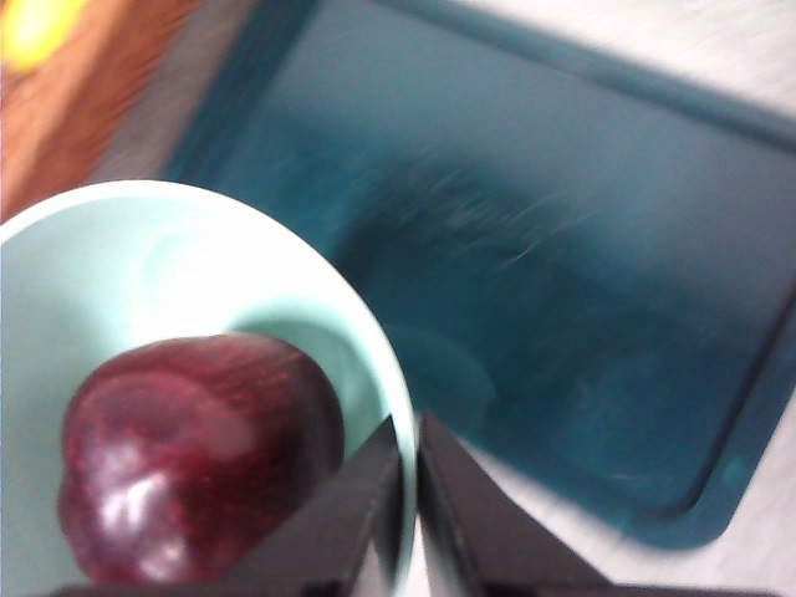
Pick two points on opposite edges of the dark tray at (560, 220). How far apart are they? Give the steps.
Actual size: about 15.8 cm
Edges: (417, 406), (593, 53)
Apparent size = sqrt((593 - 417)^2 + (406 - 53)^2) = 394 px
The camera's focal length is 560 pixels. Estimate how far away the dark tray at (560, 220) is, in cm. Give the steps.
Distance = focal length * actual size / apparent size = 560 * 15.8 / 394 = 22.5 cm
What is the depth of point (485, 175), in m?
0.230
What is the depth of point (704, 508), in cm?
19.4
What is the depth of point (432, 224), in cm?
23.2
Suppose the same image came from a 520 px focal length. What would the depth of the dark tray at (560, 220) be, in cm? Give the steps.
Distance = focal length * actual size / apparent size = 520 * 15.8 / 394 = 20.9 cm
